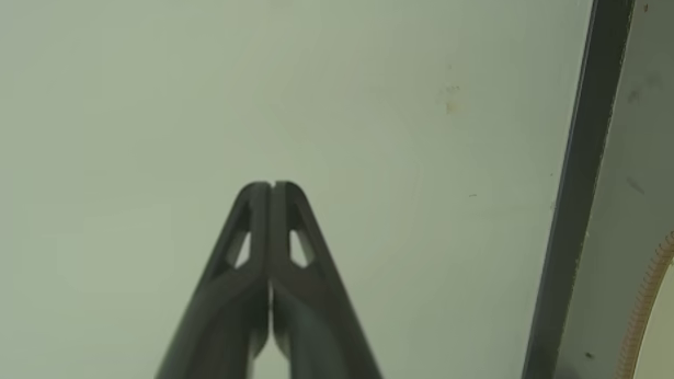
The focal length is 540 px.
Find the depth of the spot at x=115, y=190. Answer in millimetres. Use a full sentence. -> Measured from the camera, the spot at x=115, y=190 is 600 millimetres away.
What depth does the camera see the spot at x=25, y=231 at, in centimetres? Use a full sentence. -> Seen from the camera, the spot at x=25, y=231 lies at a depth of 59.5 centimetres.
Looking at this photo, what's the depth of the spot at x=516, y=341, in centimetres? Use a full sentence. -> Relative to the camera, the spot at x=516, y=341 sits at a depth of 84.5 centimetres.
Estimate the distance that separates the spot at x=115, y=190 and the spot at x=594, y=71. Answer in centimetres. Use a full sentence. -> The estimated distance from the spot at x=594, y=71 to the spot at x=115, y=190 is 58.2 centimetres.
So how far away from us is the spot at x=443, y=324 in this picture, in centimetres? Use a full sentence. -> The depth of the spot at x=443, y=324 is 79.9 centimetres.
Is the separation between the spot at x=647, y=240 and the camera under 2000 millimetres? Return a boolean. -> True
